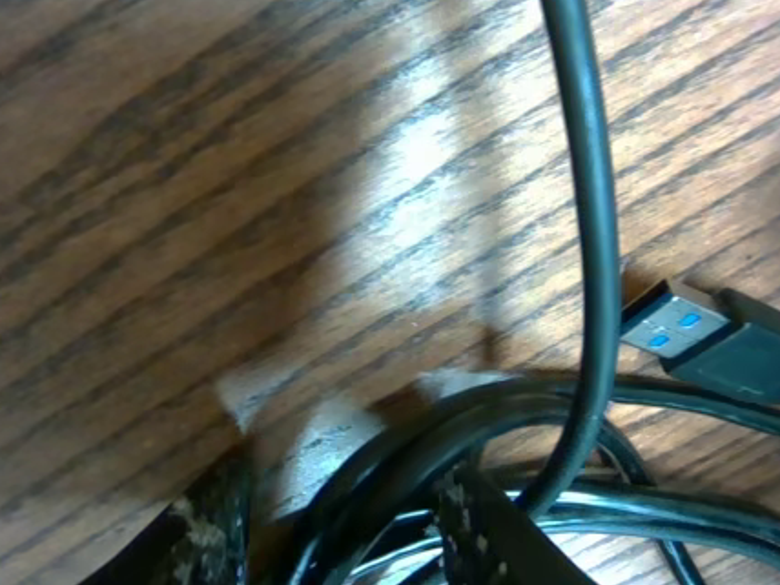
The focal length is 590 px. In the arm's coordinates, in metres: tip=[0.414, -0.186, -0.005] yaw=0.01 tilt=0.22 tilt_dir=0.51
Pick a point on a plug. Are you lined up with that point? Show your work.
Plug: pixel (729, 345)
Spot straight below the gripper: (344, 470)
Error right in the picture ~ 0.063 m
Error up in the picture ~ 0.020 m
Picture right, in the arm's axes = (cos(yaw), sin(yaw)) = (cos(0.01), sin(0.01)) = (1.000, 0.010)
Picture up, in the arm's axes = (-sin(yaw), cos(yaw)) = (-0.010, 1.000)
Move = error right * picture right + error up * picture up = 0.063 * (1.000, 0.010) + 0.020 * (-0.010, 1.000) = (0.063, 0.021) m
Goal = tip + move = (0.414, -0.186) + (0.063, 0.021) = (0.477, -0.165) m
Length of the move = sqrt(0.063**2 + 0.021**2) = 0.066 m
Lined up (within 0.02 m)? 0.066 >= 0.02, so no
